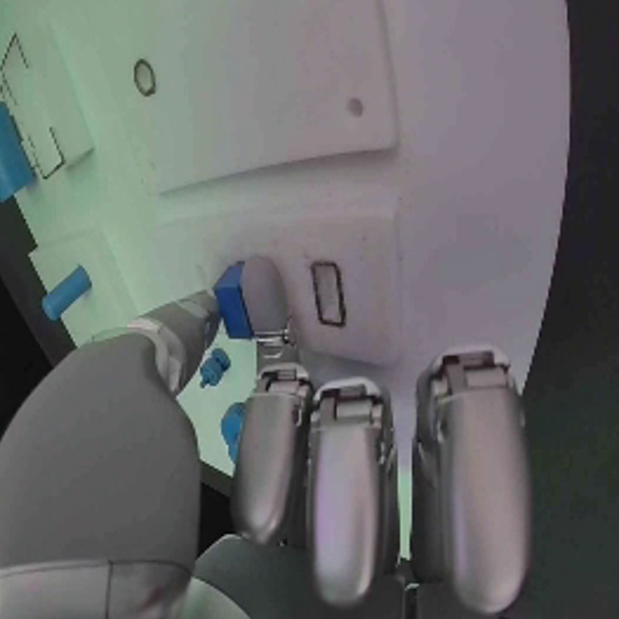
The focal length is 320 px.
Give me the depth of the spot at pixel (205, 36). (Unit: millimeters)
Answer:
roughly 90 millimeters
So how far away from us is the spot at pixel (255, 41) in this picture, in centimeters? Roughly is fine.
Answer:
roughly 9 centimeters
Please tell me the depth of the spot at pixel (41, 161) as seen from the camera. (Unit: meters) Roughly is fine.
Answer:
roughly 0.13 meters
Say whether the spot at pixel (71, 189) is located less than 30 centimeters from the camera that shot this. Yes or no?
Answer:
yes
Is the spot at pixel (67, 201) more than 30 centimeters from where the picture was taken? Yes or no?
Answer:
no
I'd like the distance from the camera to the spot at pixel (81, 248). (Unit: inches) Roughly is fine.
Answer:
roughly 7 inches
